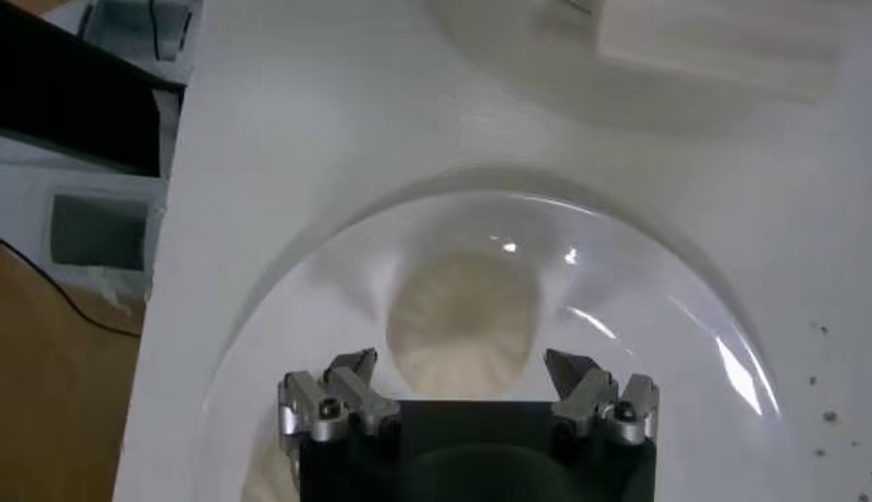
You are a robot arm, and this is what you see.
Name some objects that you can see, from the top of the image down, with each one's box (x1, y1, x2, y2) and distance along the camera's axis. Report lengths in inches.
- white plate: [193, 191, 805, 502]; 10.1 in
- round beige dumpling: [387, 254, 534, 398]; 10.2 in

